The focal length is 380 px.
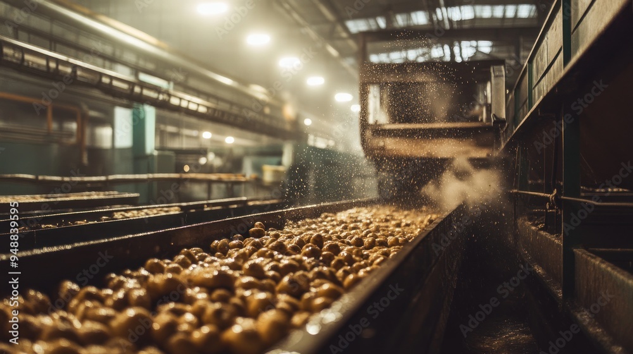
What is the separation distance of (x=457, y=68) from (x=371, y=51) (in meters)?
8.77

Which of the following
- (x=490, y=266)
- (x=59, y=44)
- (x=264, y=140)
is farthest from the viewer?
(x=264, y=140)

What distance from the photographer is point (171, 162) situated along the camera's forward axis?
415 inches

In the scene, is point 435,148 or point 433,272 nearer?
point 433,272

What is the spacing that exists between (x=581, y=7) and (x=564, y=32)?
26cm

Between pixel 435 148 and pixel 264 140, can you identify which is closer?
pixel 435 148

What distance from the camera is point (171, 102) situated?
838 centimetres

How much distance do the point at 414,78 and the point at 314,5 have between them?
6.60m

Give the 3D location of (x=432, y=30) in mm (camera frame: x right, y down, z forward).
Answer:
(2007, -2546, 6613)

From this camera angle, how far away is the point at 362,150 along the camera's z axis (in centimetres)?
688

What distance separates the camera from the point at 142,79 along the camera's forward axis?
10836mm

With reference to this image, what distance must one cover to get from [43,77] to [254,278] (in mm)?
6281

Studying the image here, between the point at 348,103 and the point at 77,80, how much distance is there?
1893 centimetres

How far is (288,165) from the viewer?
9586 millimetres

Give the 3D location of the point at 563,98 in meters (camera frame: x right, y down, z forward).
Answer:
(1.51, -0.48, 2.32)

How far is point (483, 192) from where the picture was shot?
21.8ft

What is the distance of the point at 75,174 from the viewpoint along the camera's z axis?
34.3 ft

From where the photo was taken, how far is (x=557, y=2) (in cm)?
270

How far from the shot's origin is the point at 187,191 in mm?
10898

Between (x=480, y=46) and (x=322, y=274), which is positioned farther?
(x=480, y=46)

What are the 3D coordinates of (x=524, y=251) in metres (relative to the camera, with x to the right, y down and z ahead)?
(2.23, 0.80, 4.09)

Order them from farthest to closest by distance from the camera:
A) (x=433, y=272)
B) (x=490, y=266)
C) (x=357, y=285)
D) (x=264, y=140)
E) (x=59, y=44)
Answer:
(x=264, y=140) → (x=59, y=44) → (x=490, y=266) → (x=433, y=272) → (x=357, y=285)

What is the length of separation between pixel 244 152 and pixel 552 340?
946 centimetres
